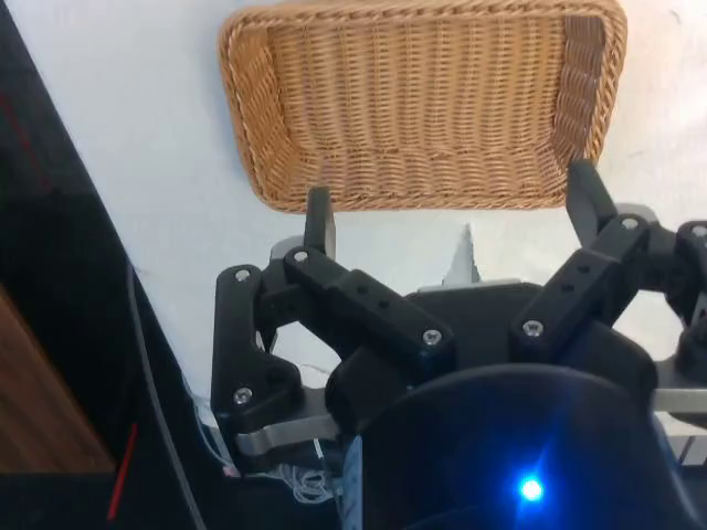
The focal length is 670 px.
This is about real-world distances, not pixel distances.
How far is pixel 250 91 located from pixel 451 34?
166 millimetres

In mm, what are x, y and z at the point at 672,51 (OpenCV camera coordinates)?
(260, -186, 557)

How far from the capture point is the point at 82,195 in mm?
1506

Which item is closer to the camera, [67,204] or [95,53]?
[95,53]

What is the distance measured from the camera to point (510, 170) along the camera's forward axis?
61.1 centimetres

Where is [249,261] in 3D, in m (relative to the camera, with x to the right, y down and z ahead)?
(-0.118, -0.018, 0.741)

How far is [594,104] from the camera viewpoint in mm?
528

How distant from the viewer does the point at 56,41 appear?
565mm

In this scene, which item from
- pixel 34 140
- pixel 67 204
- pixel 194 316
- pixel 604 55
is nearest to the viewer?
pixel 604 55

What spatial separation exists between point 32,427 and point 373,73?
0.96m

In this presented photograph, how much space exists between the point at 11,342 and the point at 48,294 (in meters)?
0.54

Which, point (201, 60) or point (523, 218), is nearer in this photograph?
point (201, 60)

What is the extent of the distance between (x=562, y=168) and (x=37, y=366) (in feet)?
2.81

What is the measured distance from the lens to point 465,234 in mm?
705

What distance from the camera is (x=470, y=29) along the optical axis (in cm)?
53.5

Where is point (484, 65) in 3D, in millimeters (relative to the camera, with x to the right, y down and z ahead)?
(105, -174, 556)

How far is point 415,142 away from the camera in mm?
612

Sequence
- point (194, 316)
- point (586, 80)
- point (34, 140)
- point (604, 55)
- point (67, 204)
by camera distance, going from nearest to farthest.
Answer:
point (604, 55) < point (586, 80) < point (194, 316) < point (34, 140) < point (67, 204)

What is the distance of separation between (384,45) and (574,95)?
0.528 ft

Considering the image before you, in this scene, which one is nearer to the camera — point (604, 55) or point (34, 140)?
point (604, 55)

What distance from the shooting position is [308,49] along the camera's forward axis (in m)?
0.55

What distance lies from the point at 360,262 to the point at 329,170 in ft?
0.48

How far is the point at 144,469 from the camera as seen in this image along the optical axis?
1447mm
